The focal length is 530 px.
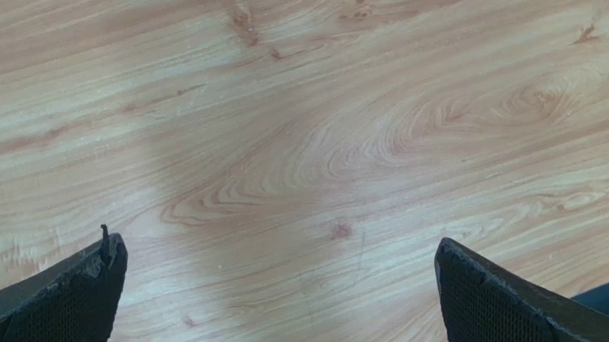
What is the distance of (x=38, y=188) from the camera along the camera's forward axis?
1.198ft

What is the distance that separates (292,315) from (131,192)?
151 mm

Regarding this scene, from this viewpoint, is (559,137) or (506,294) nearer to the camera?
(506,294)

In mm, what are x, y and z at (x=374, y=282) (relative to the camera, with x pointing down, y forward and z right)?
(87, 411, 54)

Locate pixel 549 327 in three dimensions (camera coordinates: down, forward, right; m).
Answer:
(0.026, 0.087, 0.040)

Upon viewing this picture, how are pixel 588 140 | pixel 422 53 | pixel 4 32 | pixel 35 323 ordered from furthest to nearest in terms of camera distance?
pixel 588 140
pixel 422 53
pixel 4 32
pixel 35 323

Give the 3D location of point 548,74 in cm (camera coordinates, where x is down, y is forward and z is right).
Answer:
(-7.9, 44.2, 19.9)

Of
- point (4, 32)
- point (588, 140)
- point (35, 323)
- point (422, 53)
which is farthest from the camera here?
point (588, 140)

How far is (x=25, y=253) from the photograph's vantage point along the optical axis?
36.3 centimetres

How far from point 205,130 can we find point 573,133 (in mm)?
301

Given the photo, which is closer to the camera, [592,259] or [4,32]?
[4,32]

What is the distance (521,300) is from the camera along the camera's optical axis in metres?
0.098

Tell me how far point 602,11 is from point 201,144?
0.350 m

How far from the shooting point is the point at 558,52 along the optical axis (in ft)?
1.457

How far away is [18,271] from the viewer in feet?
1.186

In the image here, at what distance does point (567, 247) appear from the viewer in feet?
1.456

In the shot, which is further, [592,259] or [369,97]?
[592,259]

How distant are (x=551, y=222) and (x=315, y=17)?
254 mm

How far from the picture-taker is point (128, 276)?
376mm

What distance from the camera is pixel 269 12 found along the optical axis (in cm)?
39.9

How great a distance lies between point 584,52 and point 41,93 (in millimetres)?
430

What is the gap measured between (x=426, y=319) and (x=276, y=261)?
0.129 meters

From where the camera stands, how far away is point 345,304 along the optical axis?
0.407 meters
